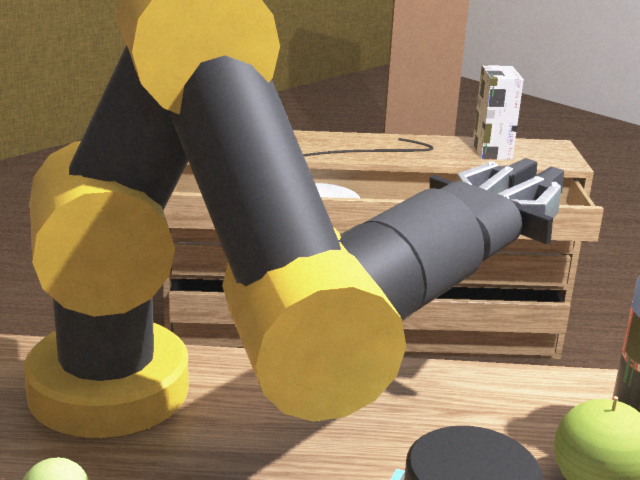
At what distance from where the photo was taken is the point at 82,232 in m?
0.62

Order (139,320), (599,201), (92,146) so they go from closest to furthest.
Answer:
(92,146), (139,320), (599,201)

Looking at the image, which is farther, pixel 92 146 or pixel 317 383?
pixel 92 146

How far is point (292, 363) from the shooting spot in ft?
1.82

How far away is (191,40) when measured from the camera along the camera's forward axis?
0.59 metres

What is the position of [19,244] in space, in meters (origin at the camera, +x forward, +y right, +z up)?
(2.465, -0.768, -0.012)

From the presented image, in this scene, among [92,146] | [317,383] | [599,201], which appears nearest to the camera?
[317,383]

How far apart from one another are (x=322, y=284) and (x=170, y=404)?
0.700 feet

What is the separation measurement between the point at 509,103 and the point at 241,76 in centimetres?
136.3

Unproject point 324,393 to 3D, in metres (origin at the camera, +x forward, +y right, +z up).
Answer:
(0.571, 0.003, -0.091)

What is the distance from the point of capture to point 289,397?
565 millimetres

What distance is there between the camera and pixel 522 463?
0.46 metres

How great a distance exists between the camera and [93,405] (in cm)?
66.8

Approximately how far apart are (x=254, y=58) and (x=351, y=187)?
1.34 m

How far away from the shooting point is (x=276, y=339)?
21.48 inches

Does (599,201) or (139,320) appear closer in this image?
(139,320)

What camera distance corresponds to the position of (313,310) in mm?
544

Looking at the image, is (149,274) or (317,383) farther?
(149,274)

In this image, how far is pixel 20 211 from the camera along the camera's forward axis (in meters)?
2.65

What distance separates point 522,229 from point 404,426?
16.9 centimetres

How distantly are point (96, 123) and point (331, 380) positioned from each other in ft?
0.76

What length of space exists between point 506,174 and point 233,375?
0.27 m

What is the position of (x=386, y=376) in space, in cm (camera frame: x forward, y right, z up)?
(57.9, 4.0, -8.2)
